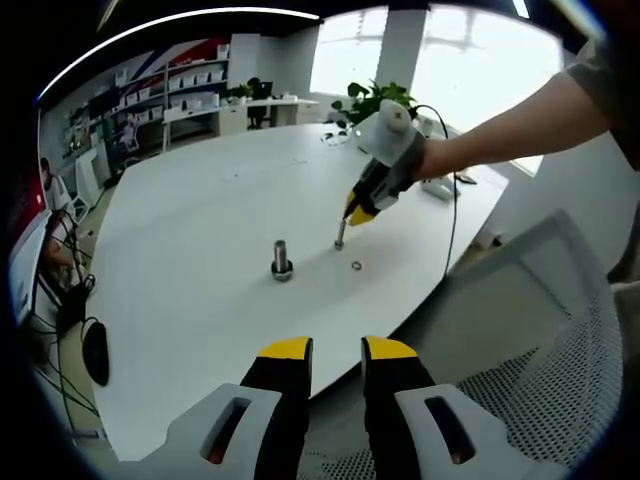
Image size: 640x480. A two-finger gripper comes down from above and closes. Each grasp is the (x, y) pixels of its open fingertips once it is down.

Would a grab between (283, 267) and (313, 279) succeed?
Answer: No

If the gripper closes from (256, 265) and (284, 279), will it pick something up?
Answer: No

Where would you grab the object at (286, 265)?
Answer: [[269, 262], [291, 255]]

